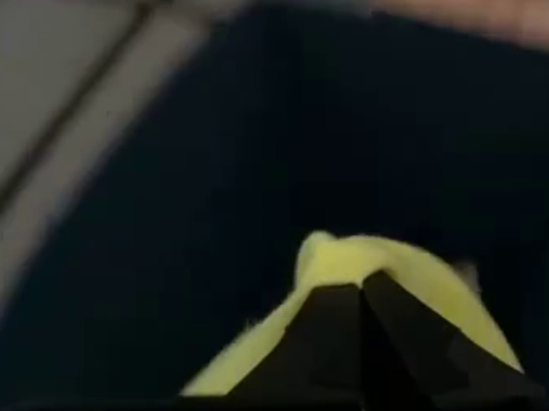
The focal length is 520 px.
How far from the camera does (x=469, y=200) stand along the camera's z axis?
385mm

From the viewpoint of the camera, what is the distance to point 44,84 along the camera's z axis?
173.0 cm

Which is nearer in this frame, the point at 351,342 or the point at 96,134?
the point at 351,342

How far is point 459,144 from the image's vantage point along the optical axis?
0.346 meters

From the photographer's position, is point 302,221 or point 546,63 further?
point 302,221

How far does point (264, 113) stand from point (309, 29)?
64 millimetres

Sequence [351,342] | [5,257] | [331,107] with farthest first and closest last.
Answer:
[5,257] > [331,107] > [351,342]

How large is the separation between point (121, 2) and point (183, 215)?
71.14 inches

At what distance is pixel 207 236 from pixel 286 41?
0.446 feet

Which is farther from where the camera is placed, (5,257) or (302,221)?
(5,257)

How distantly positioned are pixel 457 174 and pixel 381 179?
0.060 m

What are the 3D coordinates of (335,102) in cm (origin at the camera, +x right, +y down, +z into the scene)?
(4.2, -7.1, 35.9)

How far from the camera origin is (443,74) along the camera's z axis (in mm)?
308

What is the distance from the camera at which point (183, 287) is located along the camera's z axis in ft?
1.097

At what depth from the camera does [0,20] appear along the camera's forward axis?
190.3cm

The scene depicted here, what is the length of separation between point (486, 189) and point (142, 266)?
0.242 metres

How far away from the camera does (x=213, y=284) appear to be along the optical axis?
0.368m

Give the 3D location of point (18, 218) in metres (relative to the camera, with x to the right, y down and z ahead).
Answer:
(-0.696, 0.035, 1.485)

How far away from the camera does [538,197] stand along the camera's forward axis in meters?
0.354

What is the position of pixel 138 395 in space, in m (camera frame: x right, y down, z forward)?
(-0.079, 0.111, 0.313)

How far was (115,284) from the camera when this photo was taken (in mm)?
278

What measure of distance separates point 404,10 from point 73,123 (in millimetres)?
1512

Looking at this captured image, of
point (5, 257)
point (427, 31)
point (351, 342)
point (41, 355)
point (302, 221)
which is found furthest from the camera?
point (5, 257)
